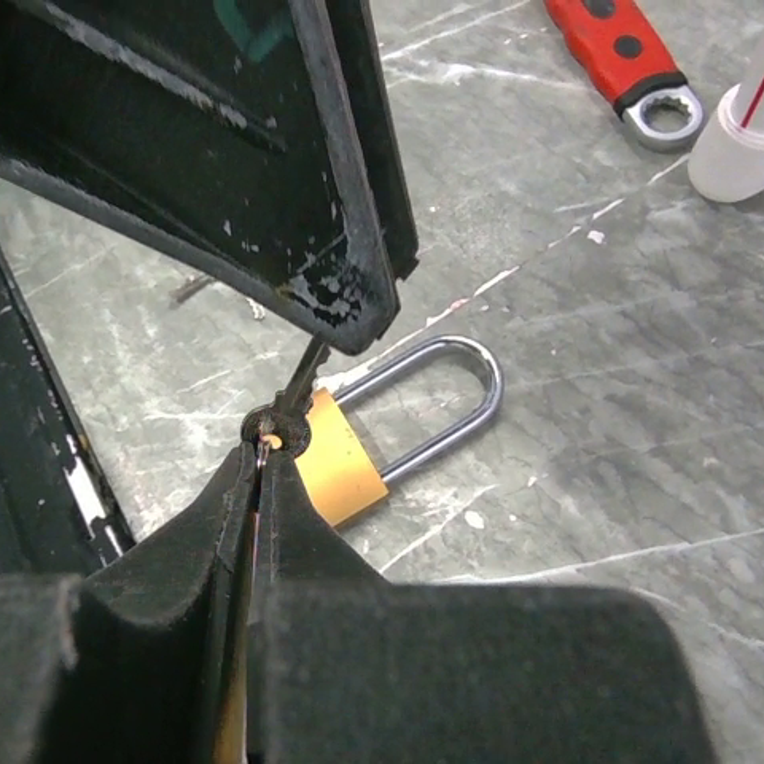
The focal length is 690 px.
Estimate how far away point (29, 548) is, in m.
0.328
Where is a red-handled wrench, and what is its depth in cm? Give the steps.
Pixel: (615, 43)
Edge pixels: (597, 87), (661, 41)
Size in pixels = √((661 − 597)² + (87 − 41)²) = 79 px
Real size ≈ 3.6 cm
Depth = focal length × real size / size in pixels = 690 × 3.6 / 79 = 31.4 cm
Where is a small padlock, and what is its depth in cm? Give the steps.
Pixel: (347, 484)
Edge pixels: (369, 374), (423, 462)
Size in pixels = √((423 − 369)² + (462 − 374)²) = 103 px
Real size ≈ 4.7 cm
Depth = focal length × real size / size in pixels = 690 × 4.7 / 103 = 31.5 cm
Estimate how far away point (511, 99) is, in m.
0.352
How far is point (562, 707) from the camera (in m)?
0.030
